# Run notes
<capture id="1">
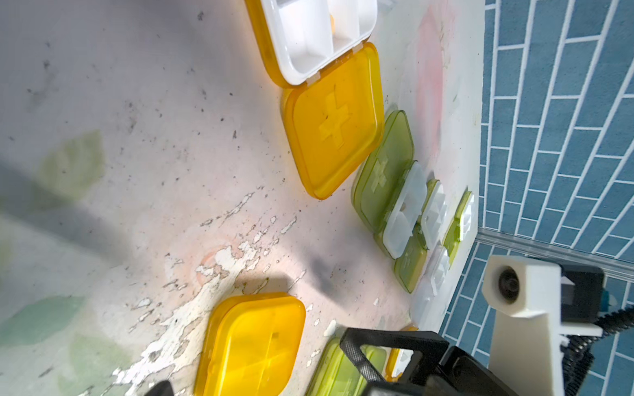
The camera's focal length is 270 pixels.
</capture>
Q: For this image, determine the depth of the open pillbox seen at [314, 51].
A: around 16.0 cm
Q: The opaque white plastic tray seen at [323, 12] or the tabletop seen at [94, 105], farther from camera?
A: the opaque white plastic tray
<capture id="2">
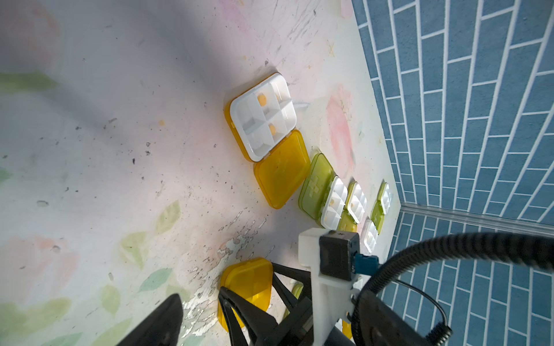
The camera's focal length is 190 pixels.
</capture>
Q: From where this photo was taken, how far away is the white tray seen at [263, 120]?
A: around 23.3 cm
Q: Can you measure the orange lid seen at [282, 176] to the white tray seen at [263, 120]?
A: around 8.1 cm
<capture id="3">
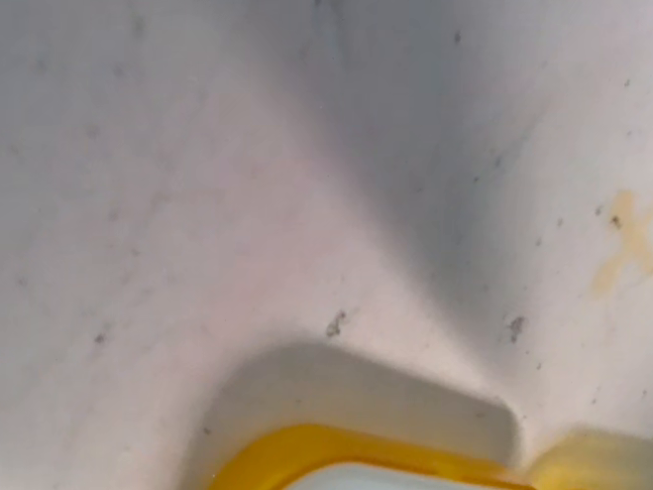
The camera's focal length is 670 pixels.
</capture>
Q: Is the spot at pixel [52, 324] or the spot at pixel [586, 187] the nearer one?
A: the spot at pixel [52, 324]
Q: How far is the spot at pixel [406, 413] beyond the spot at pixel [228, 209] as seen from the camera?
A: around 2.6 cm
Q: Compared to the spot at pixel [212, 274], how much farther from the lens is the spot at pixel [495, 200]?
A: around 2.1 cm
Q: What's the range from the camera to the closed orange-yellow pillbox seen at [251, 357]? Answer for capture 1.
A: around 15.7 cm
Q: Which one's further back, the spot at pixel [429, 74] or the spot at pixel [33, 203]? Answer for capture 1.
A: the spot at pixel [429, 74]
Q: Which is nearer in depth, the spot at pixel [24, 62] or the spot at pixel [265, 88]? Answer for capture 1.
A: the spot at pixel [24, 62]
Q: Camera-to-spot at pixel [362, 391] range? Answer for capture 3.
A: around 9.5 cm
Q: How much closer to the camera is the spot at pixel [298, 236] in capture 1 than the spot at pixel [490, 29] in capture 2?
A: 13.9 cm
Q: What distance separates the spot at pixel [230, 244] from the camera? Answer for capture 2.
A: around 22.9 cm
